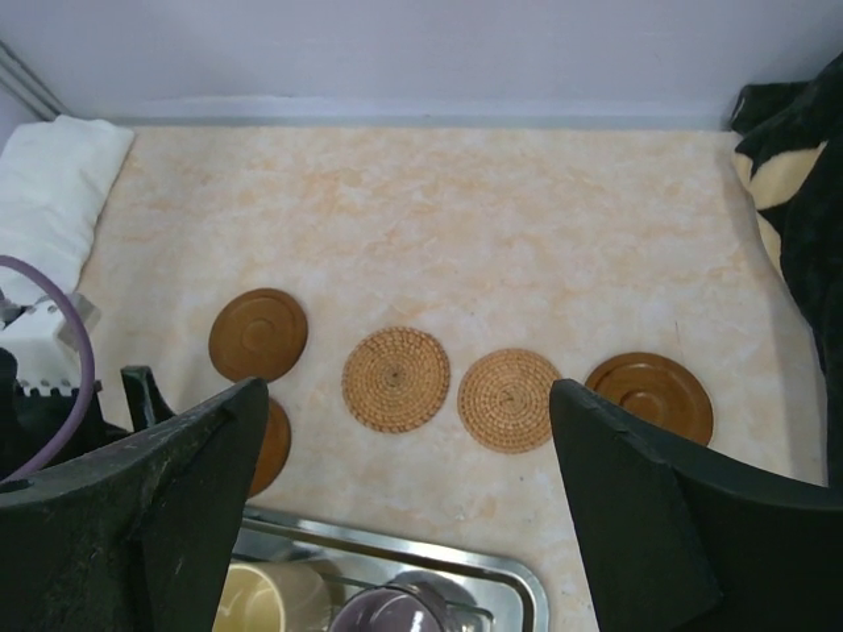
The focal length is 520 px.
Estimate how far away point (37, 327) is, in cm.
35.4
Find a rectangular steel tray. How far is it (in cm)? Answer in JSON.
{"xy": [493, 593], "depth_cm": 41.5}
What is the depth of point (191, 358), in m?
0.56
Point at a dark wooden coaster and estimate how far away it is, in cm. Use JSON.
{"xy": [651, 385], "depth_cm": 45.4}
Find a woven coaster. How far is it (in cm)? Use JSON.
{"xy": [397, 374], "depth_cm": 50.5}
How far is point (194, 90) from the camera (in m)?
0.71
